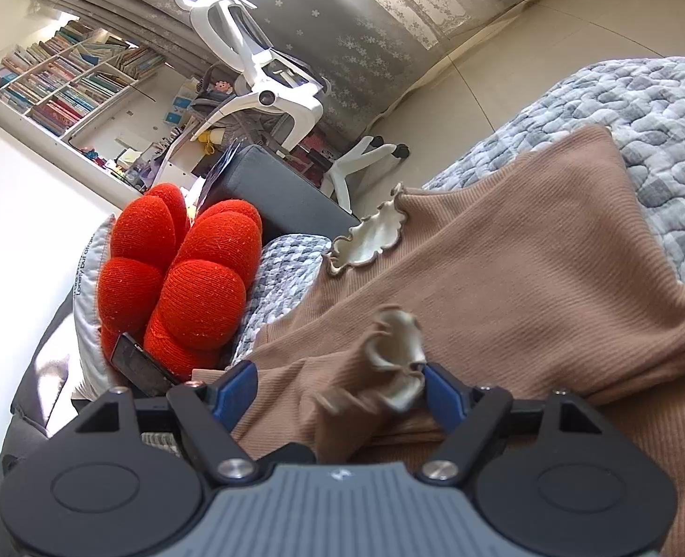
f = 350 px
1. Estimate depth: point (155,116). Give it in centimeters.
164
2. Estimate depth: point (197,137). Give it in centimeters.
108
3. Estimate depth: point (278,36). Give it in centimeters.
145
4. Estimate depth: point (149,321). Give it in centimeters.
49
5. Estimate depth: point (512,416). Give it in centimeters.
8
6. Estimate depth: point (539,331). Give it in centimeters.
13
